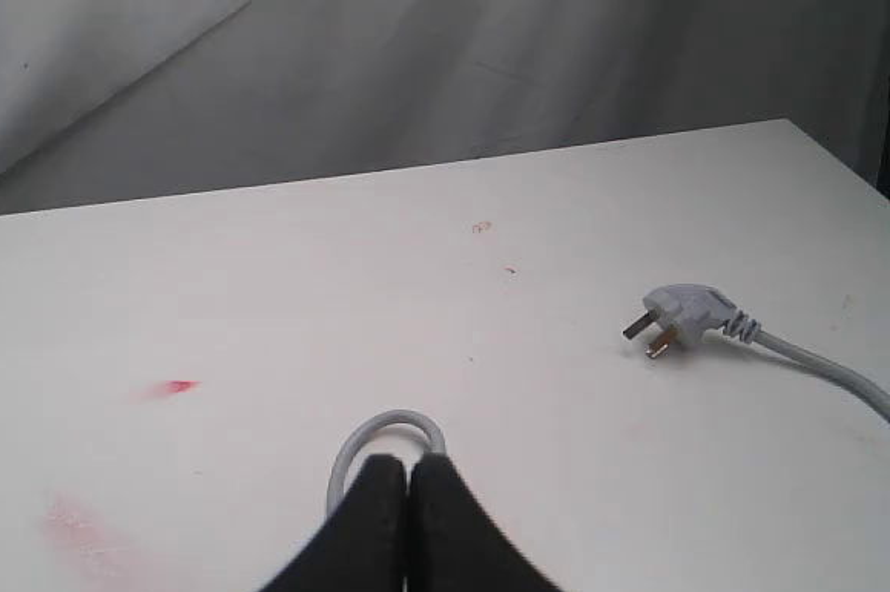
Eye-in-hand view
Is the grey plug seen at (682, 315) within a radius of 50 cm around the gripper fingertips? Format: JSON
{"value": true}
